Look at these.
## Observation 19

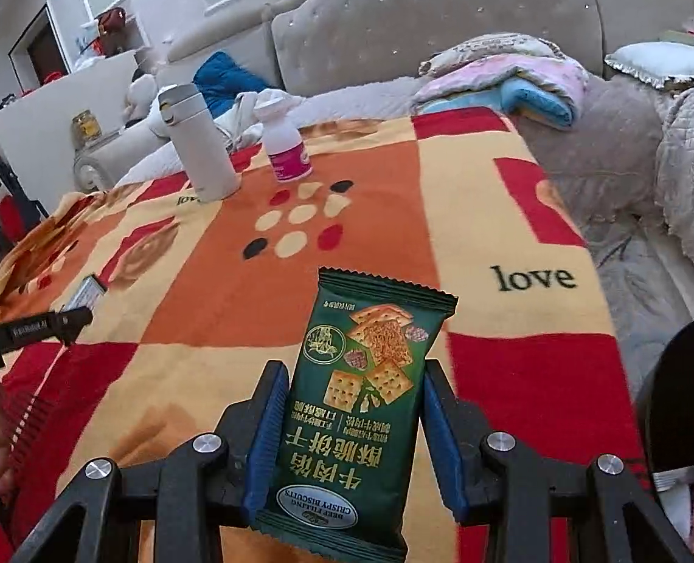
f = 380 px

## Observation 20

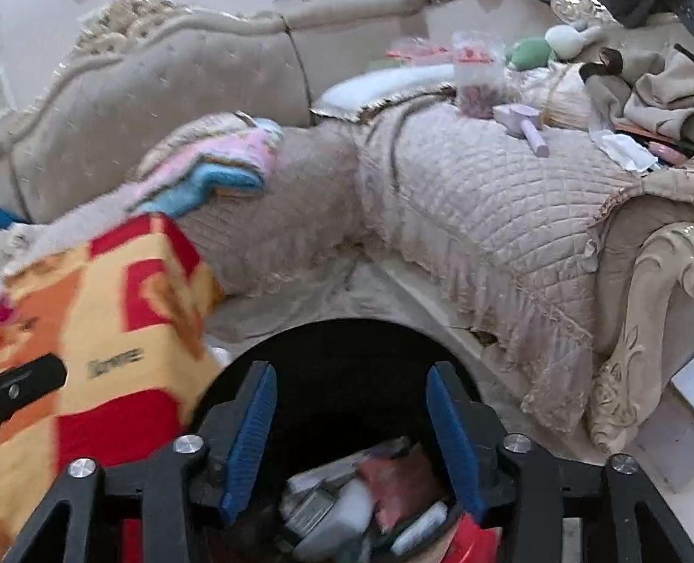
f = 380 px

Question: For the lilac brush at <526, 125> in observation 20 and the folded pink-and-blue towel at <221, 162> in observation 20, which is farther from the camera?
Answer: The folded pink-and-blue towel

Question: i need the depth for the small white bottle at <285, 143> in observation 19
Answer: 44.0 centimetres

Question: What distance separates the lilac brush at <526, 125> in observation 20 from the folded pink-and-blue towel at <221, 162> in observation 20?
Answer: 79.5 centimetres

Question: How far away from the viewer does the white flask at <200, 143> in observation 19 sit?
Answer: 44.7 centimetres

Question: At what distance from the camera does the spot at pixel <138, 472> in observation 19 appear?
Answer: 6.7 centimetres

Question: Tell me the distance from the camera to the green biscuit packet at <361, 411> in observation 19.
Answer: 10.0 centimetres

